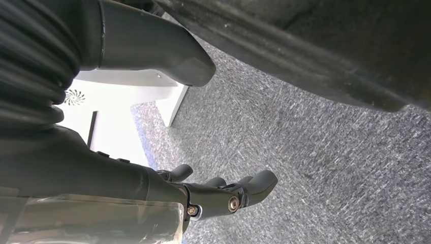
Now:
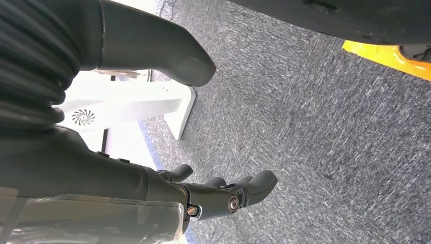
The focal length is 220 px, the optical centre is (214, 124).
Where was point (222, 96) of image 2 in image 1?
[215, 88]
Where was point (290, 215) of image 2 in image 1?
[269, 208]
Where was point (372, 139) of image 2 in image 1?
[352, 145]
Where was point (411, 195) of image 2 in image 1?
[380, 199]
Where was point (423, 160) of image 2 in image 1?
[394, 169]
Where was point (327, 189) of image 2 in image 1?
[306, 187]
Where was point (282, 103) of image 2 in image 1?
[272, 102]
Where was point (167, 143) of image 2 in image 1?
[157, 129]
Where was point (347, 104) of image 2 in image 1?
[333, 109]
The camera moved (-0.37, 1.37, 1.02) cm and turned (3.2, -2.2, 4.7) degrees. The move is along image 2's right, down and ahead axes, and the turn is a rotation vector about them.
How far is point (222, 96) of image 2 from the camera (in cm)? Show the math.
Match in image 1: (215, 88)
Lens distortion: small
Corrected for the turn = (215, 88) rotated by (-3.2, 2.2, -4.7) degrees = (221, 100)
Parallax in y = 100 - 96 = 4 px, too small to triangulate
Depth ≈ 73.5 cm
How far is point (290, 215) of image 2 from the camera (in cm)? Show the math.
Match in image 1: (269, 208)
Lens distortion: small
Corrected for the turn = (269, 208) rotated by (-3.2, 2.2, -4.7) degrees = (287, 218)
Parallax in x = 287 - 290 = -3 px, too small to triangulate
Depth ≈ 53.1 cm
